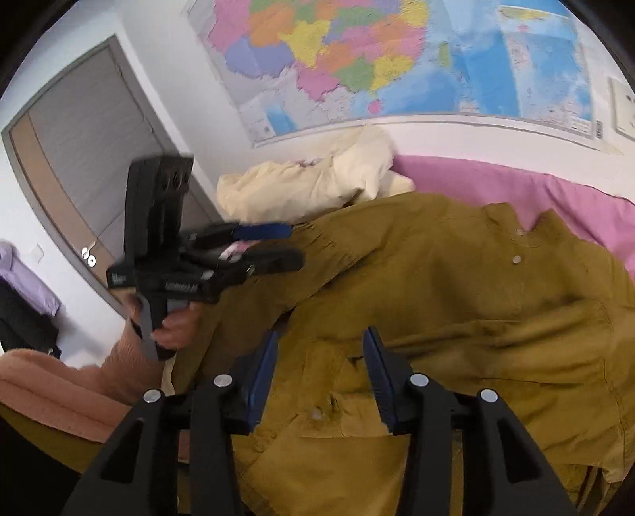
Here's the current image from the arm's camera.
Ranking the spot at column 241, row 375 and the spot at column 203, row 152 by distance from the camera, which comes out farther?
Answer:
The spot at column 203, row 152
Depth ordering question: the spot at column 403, row 186 in front of the spot at column 489, row 340 relative to the camera? True or false?
Answer:
False
Tell me how far into the scene the spot at column 332, row 428 sits, measured from the camera.
Answer:
7.8 inches
How far does the camera sit from the spot at column 468, row 272?
Answer:
8.9 inches
Where along the depth axis is the spot at column 333, row 198, counting from the camera?
Answer:
14.0 inches
What is the direct line distance between the spot at column 403, row 186 and the spot at column 489, row 340?
Answer:
11.1 inches
